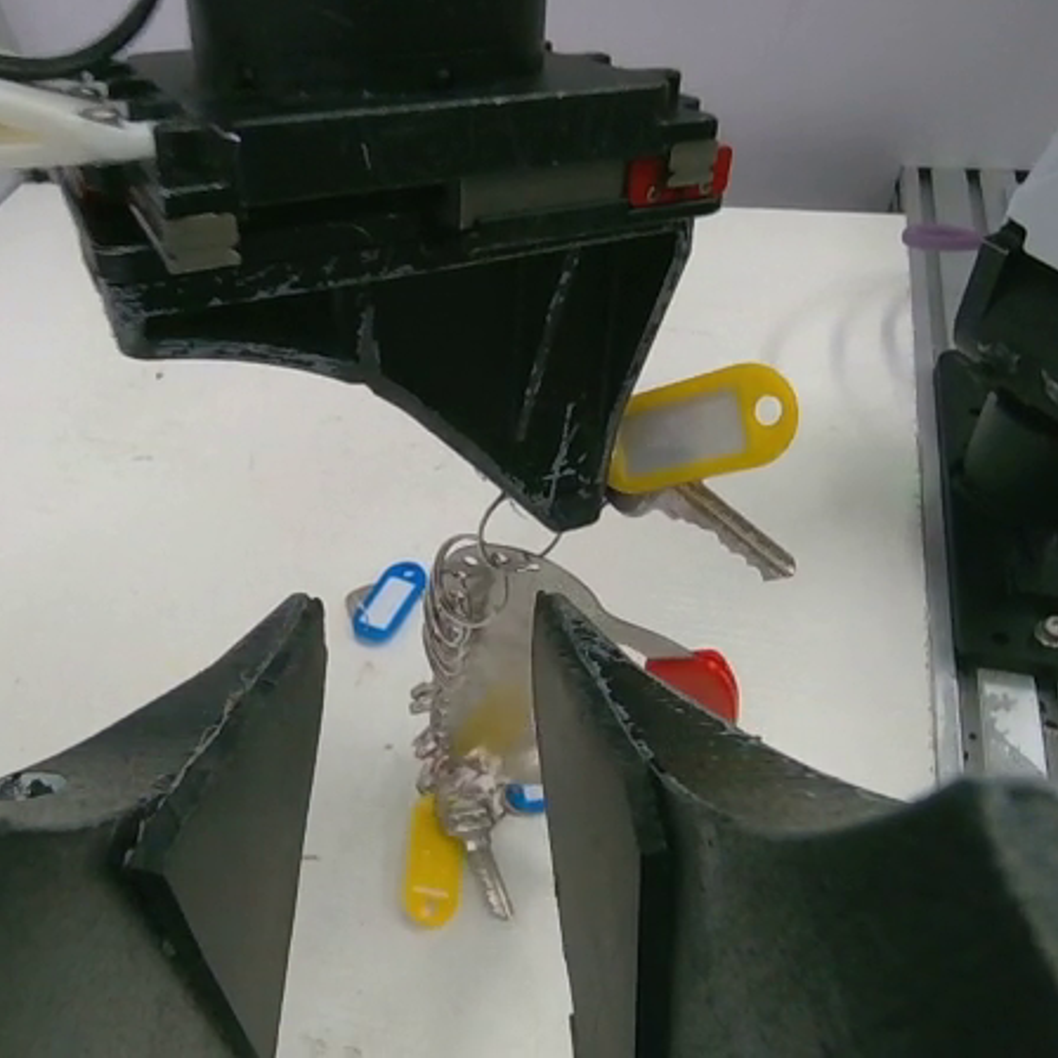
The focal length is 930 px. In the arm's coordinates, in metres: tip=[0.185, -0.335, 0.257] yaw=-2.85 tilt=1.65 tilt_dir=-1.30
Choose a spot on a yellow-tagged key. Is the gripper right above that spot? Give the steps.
Yellow-tagged key: at (721, 421)
Going straight down, the gripper lands at: (527, 1028)
Gap right in the image: about 0.057 m
Gap up in the image: about 0.050 m
Image right, in the arm's axes = (cos(yaw), sin(yaw)) = (cos(-2.85), sin(-2.85)) = (-0.958, -0.287)
Image up, in the arm's axes = (-sin(yaw), cos(yaw)) = (0.287, -0.958)
Move = gap right * image right + gap up * image up = 0.057 * (-0.958, -0.287) + 0.050 * (0.287, -0.958) = (-0.040, -0.064) m
Target = tip + move = (0.185, -0.335) + (-0.040, -0.064) = (0.145, -0.399) m
Distance to move = sqrt((-0.040)^2 + (-0.064)^2) = 0.075 m
Lined up (within 0.02 m)? 0.075 >= 0.02, so no
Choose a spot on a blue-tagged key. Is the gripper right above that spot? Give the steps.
Blue-tagged key: at (390, 598)
Going straight down, the gripper lands at: (527, 1028)
Gap right in the image: about -0.053 m
Gap up in the image: about 0.184 m
Image right, in the arm's axes = (cos(yaw), sin(yaw)) = (cos(-2.85), sin(-2.85)) = (-0.958, -0.287)
Image up, in the arm's axes = (-sin(yaw), cos(yaw)) = (0.287, -0.958)
Move = gap right * image right + gap up * image up = -0.053 * (-0.958, -0.287) + 0.184 * (0.287, -0.958) = (0.104, -0.161) m
Target = tip + move = (0.185, -0.335) + (0.104, -0.161) = (0.289, -0.496) m
Distance to move = sqrt(0.104^2 + (-0.161)^2) = 0.192 m
Lined up (within 0.02 m)? 0.192 >= 0.02, so no
